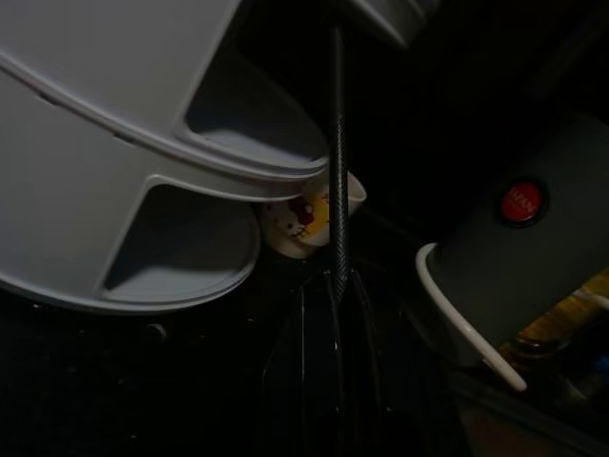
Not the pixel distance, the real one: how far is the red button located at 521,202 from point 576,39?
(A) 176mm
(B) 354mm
(A) 176mm
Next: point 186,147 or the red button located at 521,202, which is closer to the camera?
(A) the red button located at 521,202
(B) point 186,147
(B) point 186,147
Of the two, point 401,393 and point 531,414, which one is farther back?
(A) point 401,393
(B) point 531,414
(B) point 531,414
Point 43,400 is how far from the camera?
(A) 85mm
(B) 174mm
(B) 174mm
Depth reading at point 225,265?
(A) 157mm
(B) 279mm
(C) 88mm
(B) 279mm
